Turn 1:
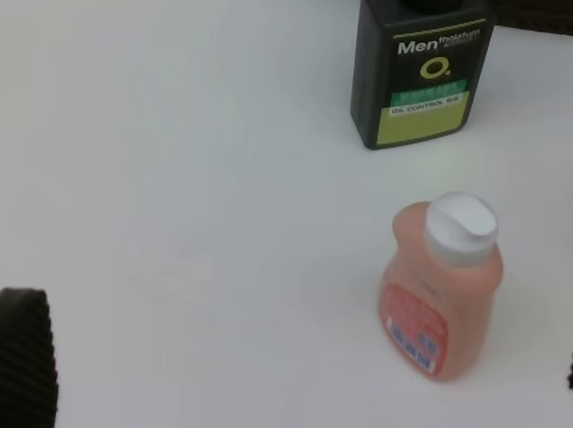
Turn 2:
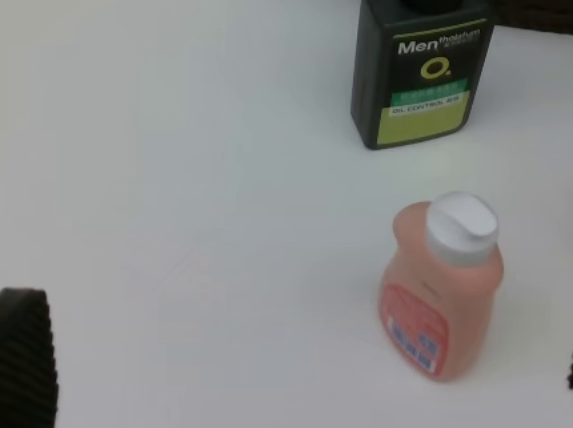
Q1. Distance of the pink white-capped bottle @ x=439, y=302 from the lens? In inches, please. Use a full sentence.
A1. The distance from the camera to the pink white-capped bottle @ x=439, y=302 comes out to 15.2 inches.

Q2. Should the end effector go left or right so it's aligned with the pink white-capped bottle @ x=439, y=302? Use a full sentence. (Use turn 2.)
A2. To center on the pink white-capped bottle @ x=439, y=302, the arm must translate right.

